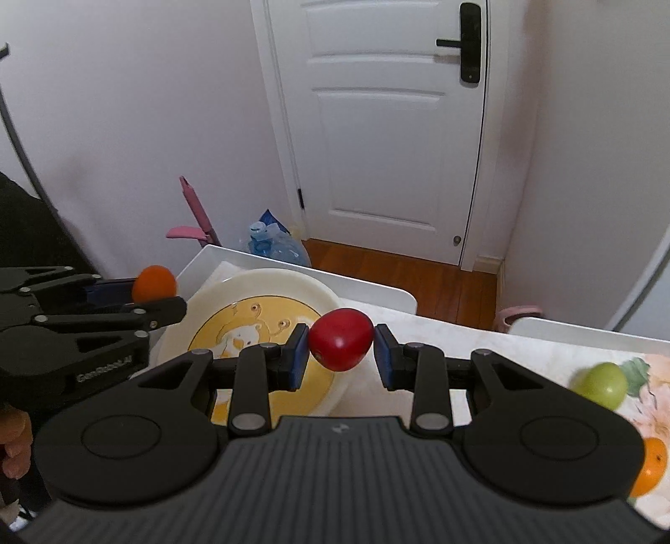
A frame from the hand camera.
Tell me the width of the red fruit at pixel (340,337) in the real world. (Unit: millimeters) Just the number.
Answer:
26
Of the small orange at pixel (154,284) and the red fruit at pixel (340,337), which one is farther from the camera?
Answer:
small orange
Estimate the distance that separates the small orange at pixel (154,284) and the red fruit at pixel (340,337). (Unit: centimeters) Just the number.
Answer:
13.1
